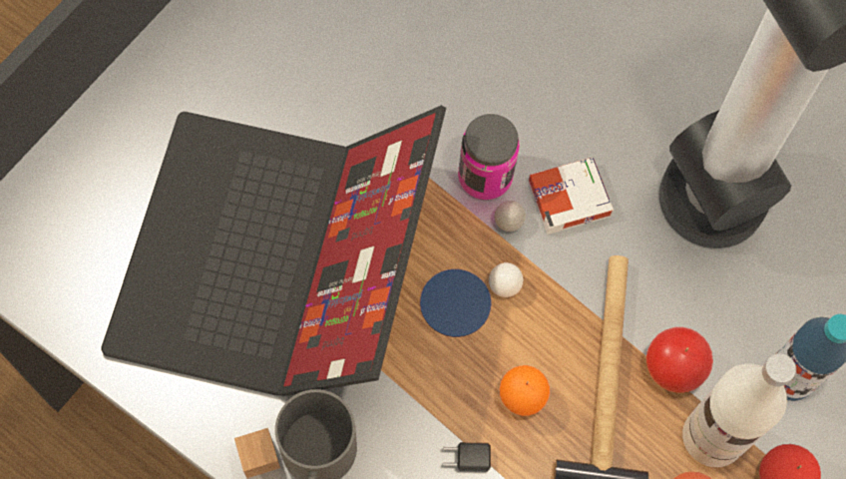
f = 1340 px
> distance from camera to the box at pixel x=570, y=196?
1) 3.44 m 2) 1.72 m
2) 1.72 m
> Find the depth of the block at pixel x=256, y=453.
1) 4.64 m 2) 0.92 m 3) 2.70 m 4) 1.57 m
4) 1.57 m
> Tell me the distance from the viewpoint to the jar at pixel x=488, y=157.
1) 5.16 m 2) 0.92 m 3) 2.91 m 4) 1.64 m
4) 1.64 m
> What depth would a depth sensor at the camera report for the ball at pixel x=510, y=216?
1) 1.70 m 2) 3.59 m
1) 1.70 m
> Estimate how far from the lens point x=10, y=161 is.
1) 2.95 m 2) 1.01 m 3) 1.73 m
3) 1.73 m
> distance camera point x=720, y=237
1) 0.66 m 2) 2.71 m 3) 1.70 m 4) 1.06 m
3) 1.70 m
> Compute the depth of point x=811, y=136 in camera coordinates.
1) 1.79 m 2) 7.93 m 3) 3.77 m 4) 16.69 m
1) 1.79 m
> What distance is point x=531, y=368 from the camera at?
1) 3.44 m 2) 1.61 m
2) 1.61 m
